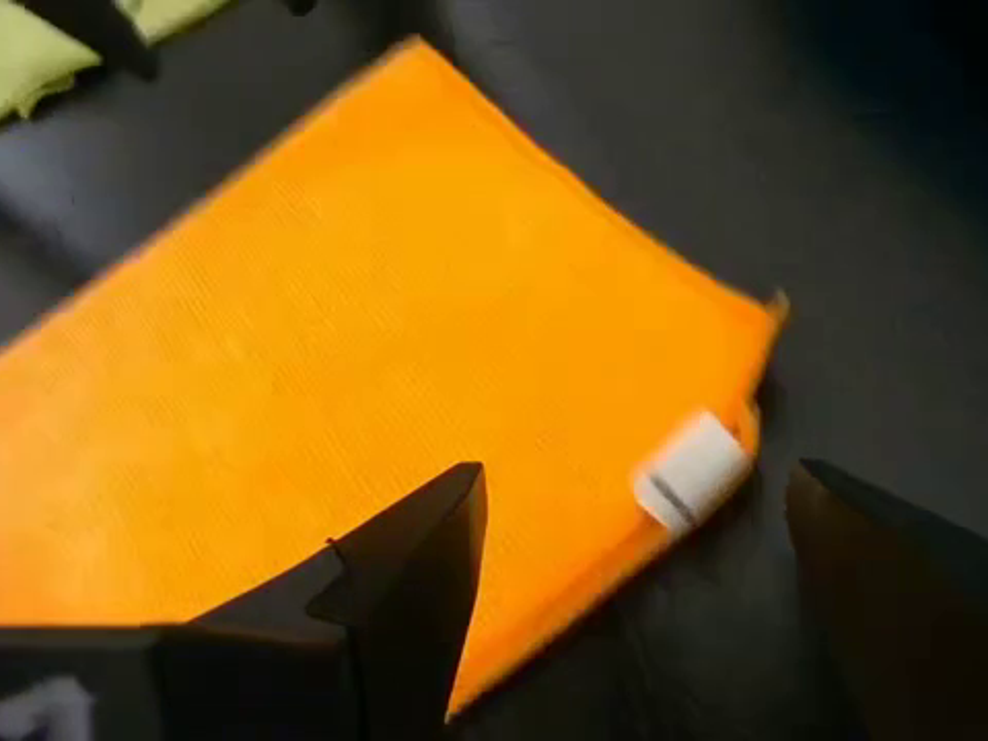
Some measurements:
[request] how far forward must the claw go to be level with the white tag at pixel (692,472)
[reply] 0.017 m.
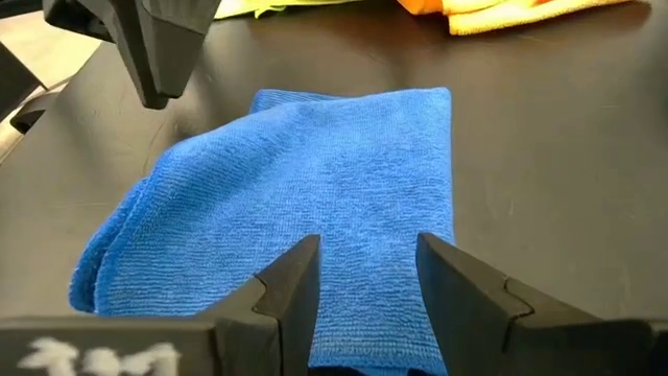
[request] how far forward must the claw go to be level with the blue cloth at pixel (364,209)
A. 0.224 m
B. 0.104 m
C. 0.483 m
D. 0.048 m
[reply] D.
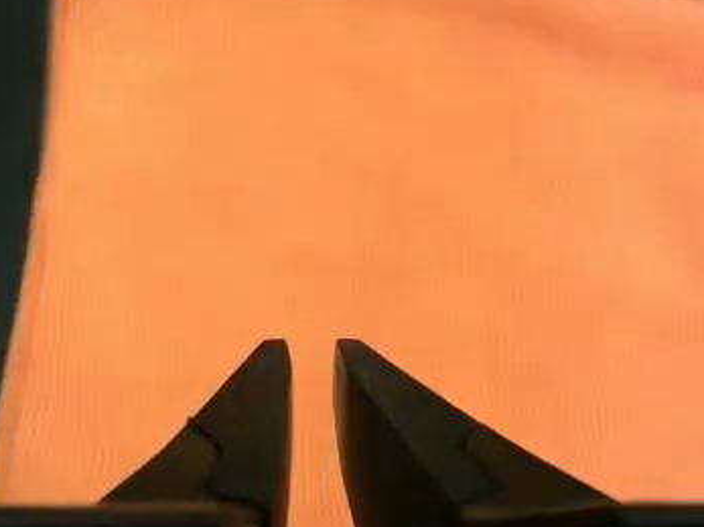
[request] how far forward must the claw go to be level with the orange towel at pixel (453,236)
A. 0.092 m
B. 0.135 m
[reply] A.
